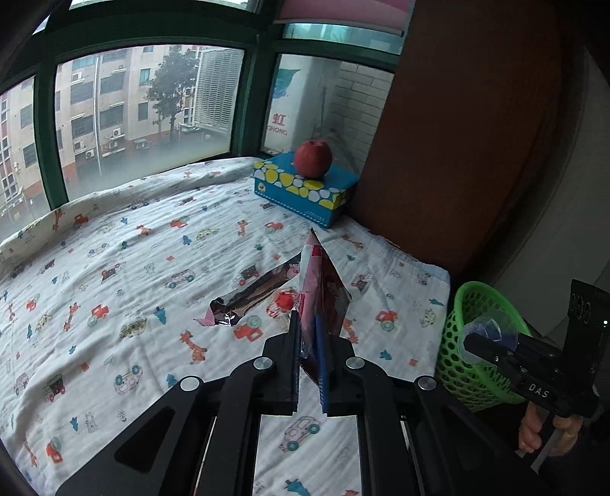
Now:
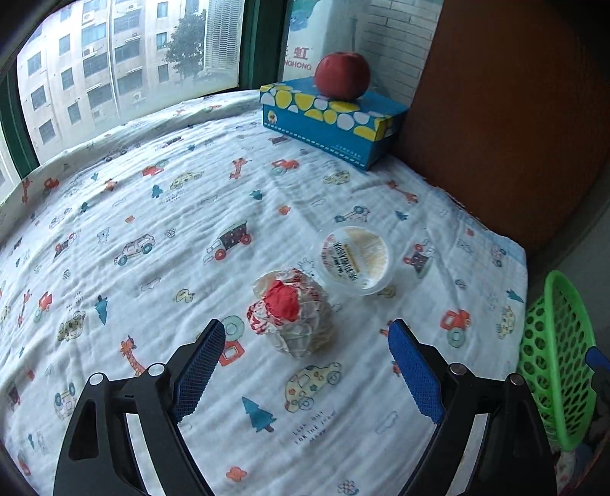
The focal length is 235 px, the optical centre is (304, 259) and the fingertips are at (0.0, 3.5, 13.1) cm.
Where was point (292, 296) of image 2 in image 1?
[290, 298]
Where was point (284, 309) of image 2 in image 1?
[287, 304]
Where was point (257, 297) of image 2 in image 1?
[270, 302]
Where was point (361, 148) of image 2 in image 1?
[324, 214]
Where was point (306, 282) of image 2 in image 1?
[296, 292]
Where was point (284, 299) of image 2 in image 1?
[287, 299]
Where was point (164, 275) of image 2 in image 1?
[207, 294]
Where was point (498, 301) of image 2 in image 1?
[421, 305]
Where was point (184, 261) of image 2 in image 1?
[219, 286]
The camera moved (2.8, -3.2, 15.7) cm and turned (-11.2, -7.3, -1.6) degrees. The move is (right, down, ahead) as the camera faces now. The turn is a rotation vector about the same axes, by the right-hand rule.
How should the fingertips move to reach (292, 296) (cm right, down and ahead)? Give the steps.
In image 1: (290, 298)
Lens distortion: small
Without the rotation = (290, 298) rotated by (11.2, 7.3, 1.6) degrees = (320, 252)
Disparity in y = 252 − 296 = -44 px
Pixels from centre = 252 − 259 = -7 px
Depth = (focal length × move down − pixels from centre × move ahead) / disparity = (235 × (-3.2) − (-7) × 15.7) / (-44) = (-752 − (-109.9)) / (-44) = -642.1 / (-44) = 14.6 cm
Right of the camera = (x − centre x) × depth / focal length = (292 − 304) × 14.6 / 235 = -0.7 cm
Down from the camera = (y − centre y) × depth / focal length = (296 − 259) × 14.6 / 235 = 2.3 cm
From the fingertips = (right, down, depth) − fingertips = (-0.7, 2.3, 14.6) − (0.0, 3.5, 13.1) = (-0.7, -1.2, 1.5) cm
Between the fingers? no
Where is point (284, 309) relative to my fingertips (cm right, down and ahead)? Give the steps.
In image 1: (287, 304)
Lens distortion: small
Without the rotation = (287, 304) rotated by (11.2, 7.3, 1.6) degrees = (317, 257)
Disparity in y = 257 − 309 = -52 px
Pixels from centre = 257 − 259 = -2 px
Depth = (focal length × move down − pixels from centre × move ahead) / disparity = (235 × (-3.2) − (-2) × 15.7) / (-52) = (-752 − (-31.4)) / (-52) = -720.6 / (-52) = 13.9 cm
Right of the camera = (x − centre x) × depth / focal length = (284 − 304) × 13.9 / 235 = -1.2 cm
Down from the camera = (y − centre y) × depth / focal length = (309 − 259) × 13.9 / 235 = 3.0 cm
From the fingertips = (right, down, depth) − fingertips = (-1.2, 3.0, 13.9) − (0.0, 3.5, 13.1) = (-1.2, -0.5, 0.8) cm
Between the fingers? maybe
